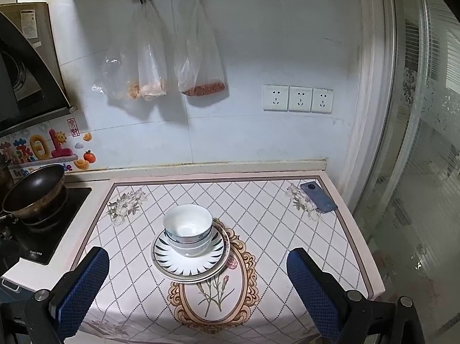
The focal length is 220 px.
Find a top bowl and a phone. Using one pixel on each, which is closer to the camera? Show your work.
Top bowl: pixel (187, 223), depth ≈ 54.6 cm
Phone: pixel (324, 202), depth ≈ 64.3 cm
Depths: 54.6 < 64.3
Answer: top bowl
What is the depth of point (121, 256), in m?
0.572
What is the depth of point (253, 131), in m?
0.736
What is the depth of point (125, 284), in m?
0.500
